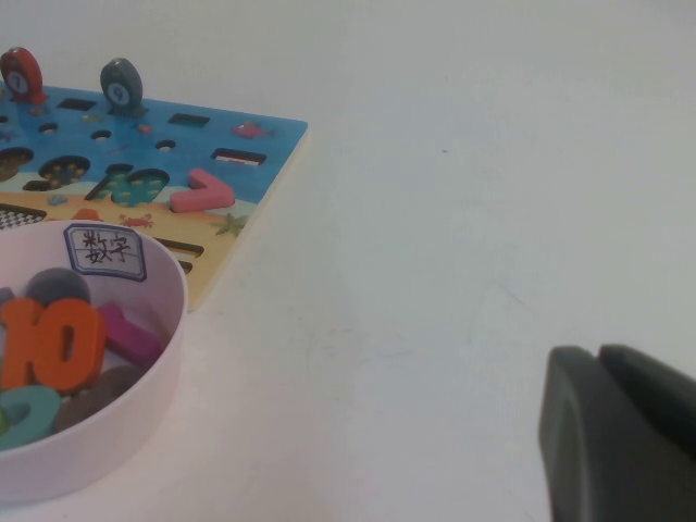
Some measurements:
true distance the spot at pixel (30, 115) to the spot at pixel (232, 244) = 0.211 m.
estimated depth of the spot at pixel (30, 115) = 0.454 m.
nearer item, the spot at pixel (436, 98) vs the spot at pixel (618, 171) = The spot at pixel (618, 171).
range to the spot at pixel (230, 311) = 0.313 m.
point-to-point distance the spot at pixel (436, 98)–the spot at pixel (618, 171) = 0.140 m.
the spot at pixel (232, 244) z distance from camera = 0.345 m.
